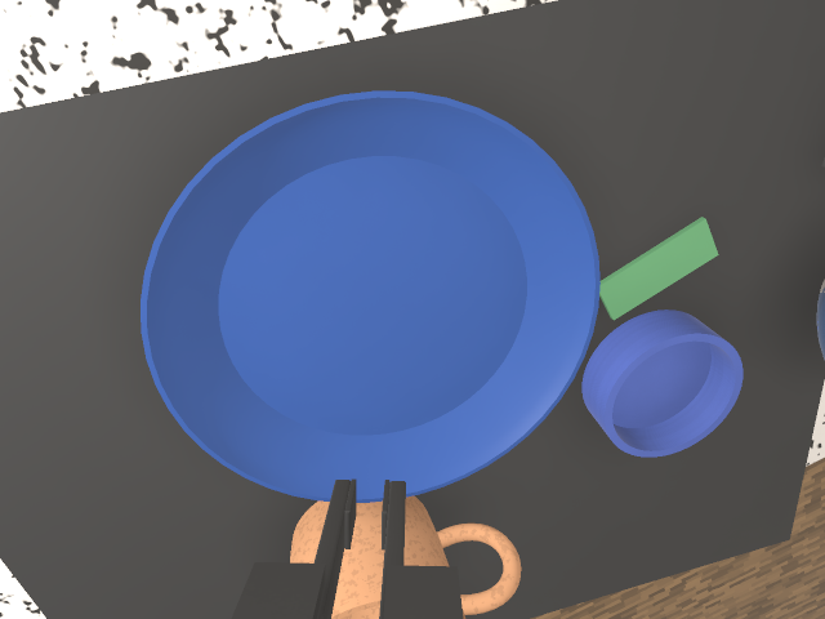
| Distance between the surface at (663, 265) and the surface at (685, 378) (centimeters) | 8 |
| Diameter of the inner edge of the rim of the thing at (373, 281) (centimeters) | 21 |
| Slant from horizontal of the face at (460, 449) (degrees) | 38 |
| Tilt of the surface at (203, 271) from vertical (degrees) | 57 |
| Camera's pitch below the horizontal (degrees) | 61 |
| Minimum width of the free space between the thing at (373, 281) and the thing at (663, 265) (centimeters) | 2 |
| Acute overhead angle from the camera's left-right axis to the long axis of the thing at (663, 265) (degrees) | 32 |
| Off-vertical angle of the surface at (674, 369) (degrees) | 90 |
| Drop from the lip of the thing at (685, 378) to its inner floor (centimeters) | 2 |
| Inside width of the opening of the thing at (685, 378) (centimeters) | 7 |
